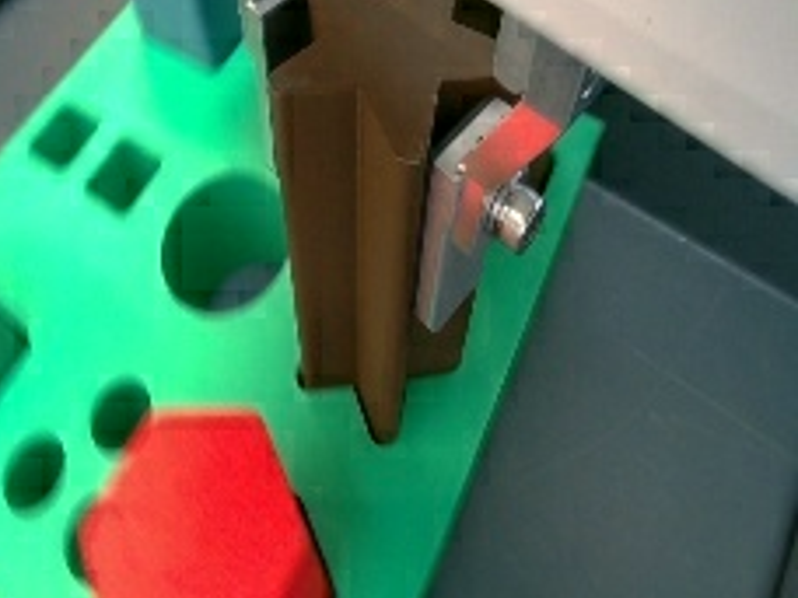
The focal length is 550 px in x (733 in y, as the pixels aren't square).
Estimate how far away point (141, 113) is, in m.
0.253
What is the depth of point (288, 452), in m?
0.184
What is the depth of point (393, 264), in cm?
13.1
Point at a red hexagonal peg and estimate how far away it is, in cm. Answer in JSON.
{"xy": [201, 557], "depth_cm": 12.2}
